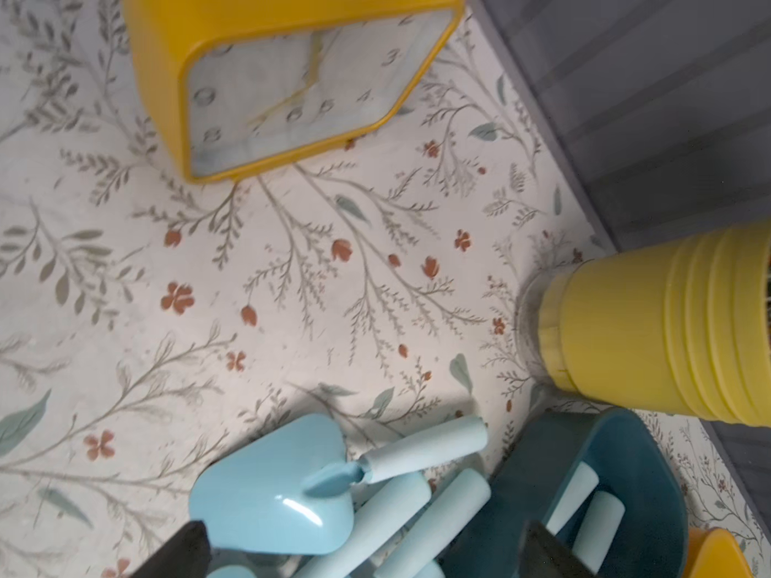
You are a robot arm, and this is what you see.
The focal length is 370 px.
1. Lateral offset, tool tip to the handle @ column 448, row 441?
Right: 6.0 centimetres
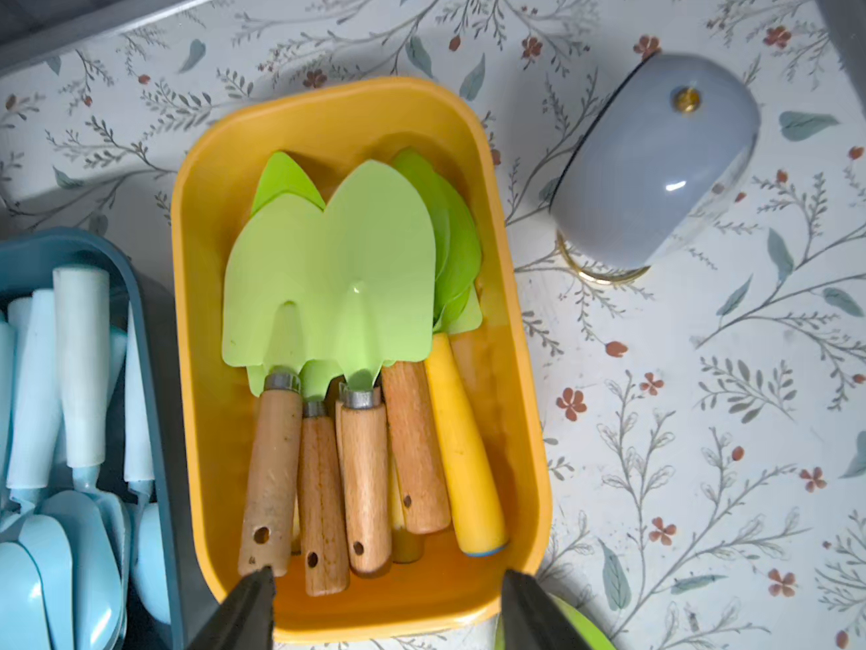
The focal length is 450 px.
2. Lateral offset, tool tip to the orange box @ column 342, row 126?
Left: 3.0 centimetres
